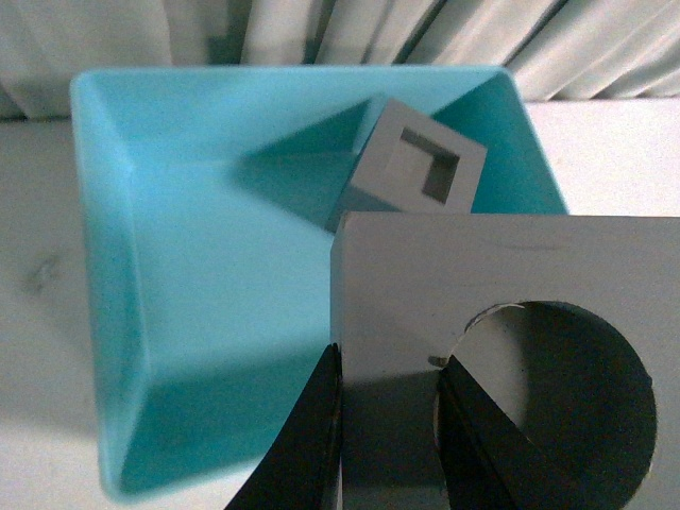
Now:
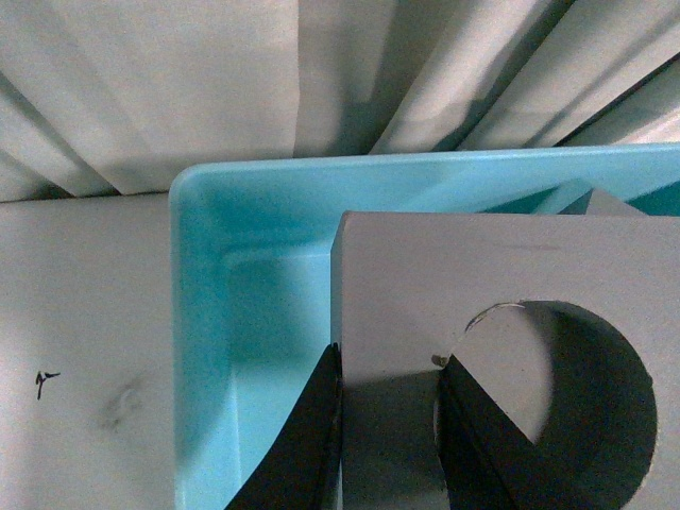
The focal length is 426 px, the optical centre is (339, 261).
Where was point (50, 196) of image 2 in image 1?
out of view
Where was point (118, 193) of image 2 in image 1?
[26, 118]
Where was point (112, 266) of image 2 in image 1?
[25, 173]
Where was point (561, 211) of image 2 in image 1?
[375, 119]
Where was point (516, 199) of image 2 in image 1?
[342, 110]
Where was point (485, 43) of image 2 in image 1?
out of view
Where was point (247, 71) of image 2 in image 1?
out of view
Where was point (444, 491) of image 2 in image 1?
on the gripper
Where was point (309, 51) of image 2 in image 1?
out of view
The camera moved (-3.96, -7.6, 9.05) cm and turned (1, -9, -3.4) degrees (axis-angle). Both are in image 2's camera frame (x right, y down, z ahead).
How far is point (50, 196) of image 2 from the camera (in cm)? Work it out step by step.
Same point in image 1: out of view, so can't triangulate
Estimated depth ≈ 27.1 cm
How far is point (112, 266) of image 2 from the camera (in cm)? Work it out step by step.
Same point in image 1: (25, 173)
Lens distortion: small
Corrected for the turn = (25, 173) rotated by (-1, 9, 3.4) degrees = (124, 174)
Parallax in y = 174 - 266 = -92 px
Pixels from centre = 174 - 261 = -87 px
Depth = (focal length * move down - pixels from centre * move ahead) / parallax = (426 * (-7.6) - (-87) * 9.05) / (-92) = (-3237.6 - (-787.35)) / (-92) = -2450.25 / (-92) = 26.6 cm
